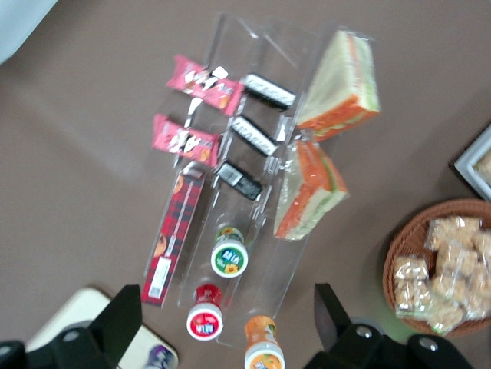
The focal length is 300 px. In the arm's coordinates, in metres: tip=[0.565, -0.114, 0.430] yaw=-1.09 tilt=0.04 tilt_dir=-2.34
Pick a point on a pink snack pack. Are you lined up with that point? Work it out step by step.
Pink snack pack: at (220, 92)
Where the gripper would land: (240, 187)
Error right in the picture ≈ -0.031 m
Error up in the picture ≈ 0.148 m
Picture right, in the arm's axes = (cos(yaw), sin(yaw)) = (cos(-1.09), sin(-1.09)) = (0.462, -0.887)
Picture up, in the arm's axes = (-sin(yaw), cos(yaw)) = (0.887, 0.462)
Move = error right × picture right + error up × picture up = -0.031 × (0.462, -0.887) + 0.148 × (0.887, 0.462) = (0.117, 0.096) m
Goal = tip + move = (0.565, -0.114) + (0.117, 0.096) = (0.682, -0.018) m
Length of the move = √(0.117² + 0.096²) = 0.151 m
Lined up (within 0.02 m)? 0.151 ≥ 0.02, so no
